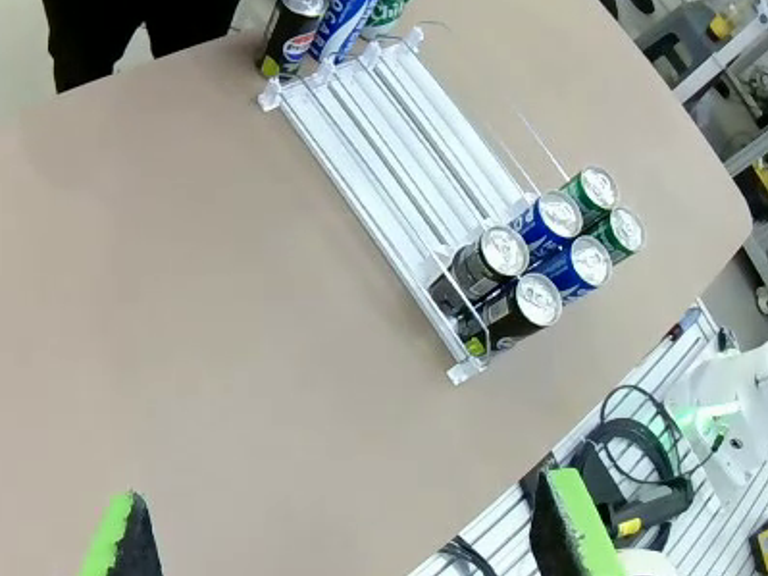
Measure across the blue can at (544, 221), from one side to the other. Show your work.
True size ~ 4.9 cm
Opposite edges: (533, 205), (561, 247)
Size in pixels = sqrt((561 - 533)**2 + (247 - 205)**2) = 50 px
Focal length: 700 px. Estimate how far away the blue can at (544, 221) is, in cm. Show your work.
Depth = focal length * true size / size in pixels = 700 * 4.9 / 50 = 68.6 cm
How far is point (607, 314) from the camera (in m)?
0.80
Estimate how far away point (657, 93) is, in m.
1.01
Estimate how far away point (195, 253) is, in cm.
67.1
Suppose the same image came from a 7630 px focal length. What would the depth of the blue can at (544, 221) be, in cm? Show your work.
Depth = focal length * true size / size in pixels = 7630 * 4.9 / 50 = 747.7 cm
